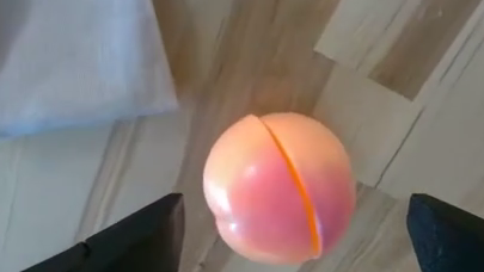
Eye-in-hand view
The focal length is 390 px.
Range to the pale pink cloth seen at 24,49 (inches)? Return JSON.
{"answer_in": 5.2}
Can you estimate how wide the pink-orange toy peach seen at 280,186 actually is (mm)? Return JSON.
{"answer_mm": 51}
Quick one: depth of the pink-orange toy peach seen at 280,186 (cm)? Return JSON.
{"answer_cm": 12.2}
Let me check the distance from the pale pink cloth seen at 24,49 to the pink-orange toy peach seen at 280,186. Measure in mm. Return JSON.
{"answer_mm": 100}
